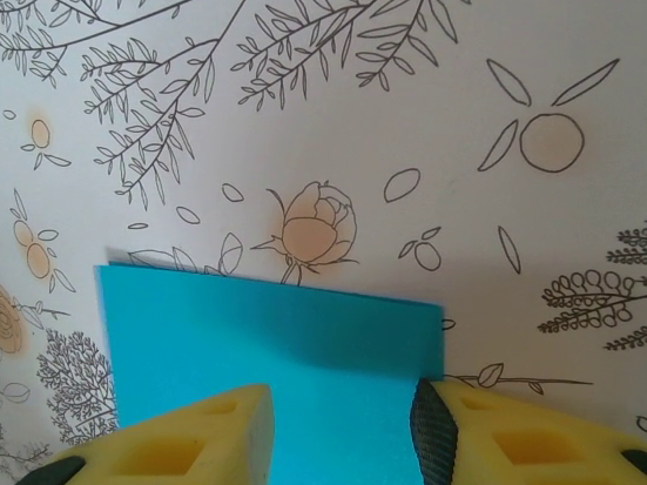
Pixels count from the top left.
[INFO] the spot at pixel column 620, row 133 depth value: 6.4 centimeters
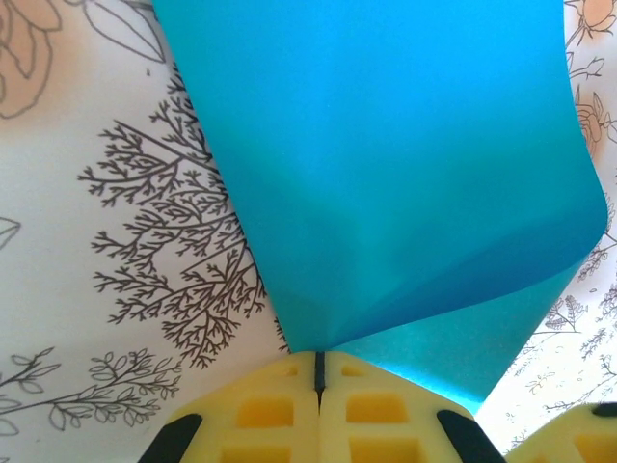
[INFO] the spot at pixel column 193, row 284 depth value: 7.4 centimeters
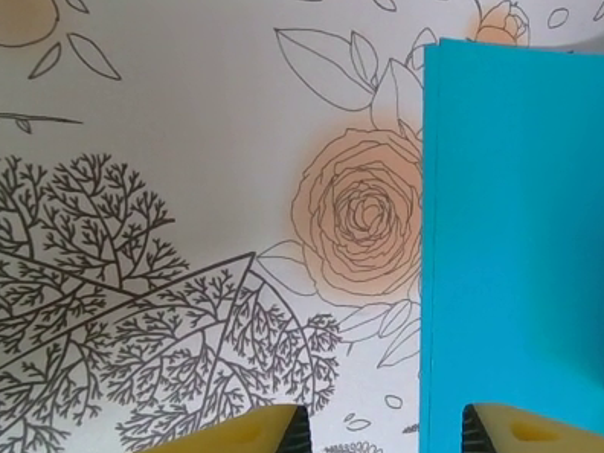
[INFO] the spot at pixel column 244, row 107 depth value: 12.1 centimeters
